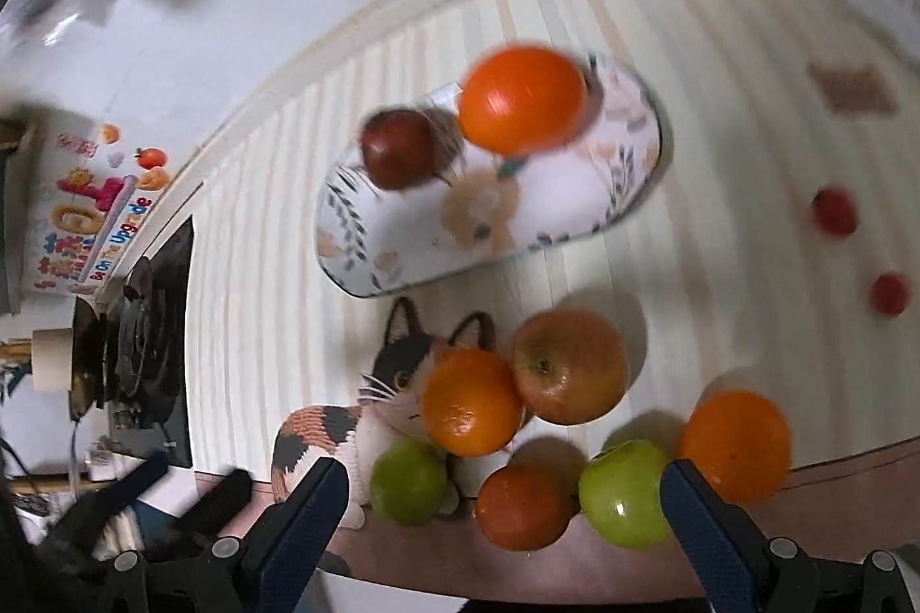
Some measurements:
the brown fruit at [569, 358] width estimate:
58 mm
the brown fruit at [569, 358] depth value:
193 mm
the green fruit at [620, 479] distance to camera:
190 mm
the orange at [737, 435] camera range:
169 mm
